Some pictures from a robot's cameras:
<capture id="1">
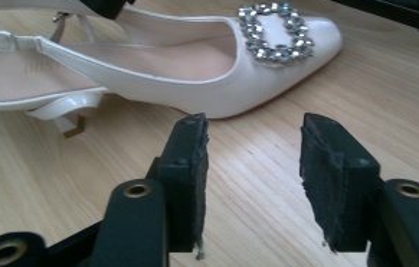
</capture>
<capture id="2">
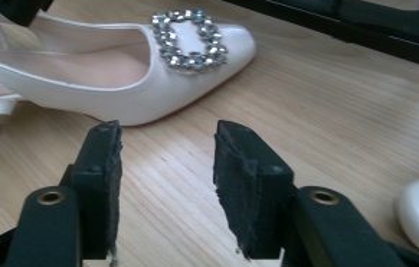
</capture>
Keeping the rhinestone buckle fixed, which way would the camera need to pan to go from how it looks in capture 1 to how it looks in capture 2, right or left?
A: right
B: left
A
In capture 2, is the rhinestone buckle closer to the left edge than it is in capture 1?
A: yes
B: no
A
